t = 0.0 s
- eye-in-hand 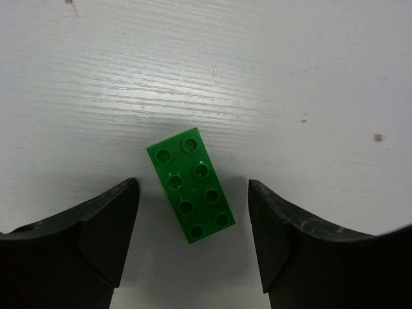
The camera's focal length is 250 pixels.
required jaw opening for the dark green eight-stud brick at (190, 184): 1.2in
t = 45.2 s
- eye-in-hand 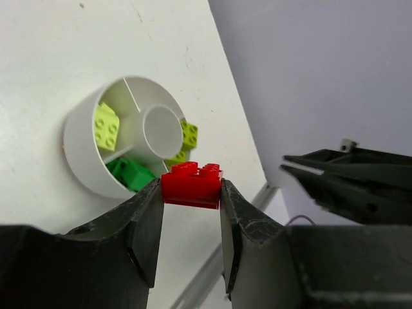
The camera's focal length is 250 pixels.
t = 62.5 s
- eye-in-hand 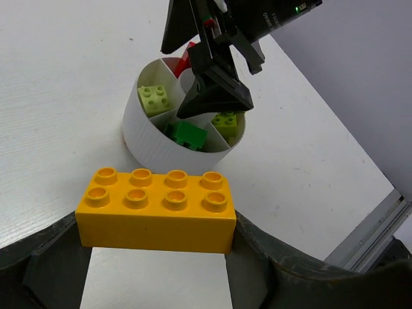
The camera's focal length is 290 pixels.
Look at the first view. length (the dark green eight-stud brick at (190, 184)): 2.5in
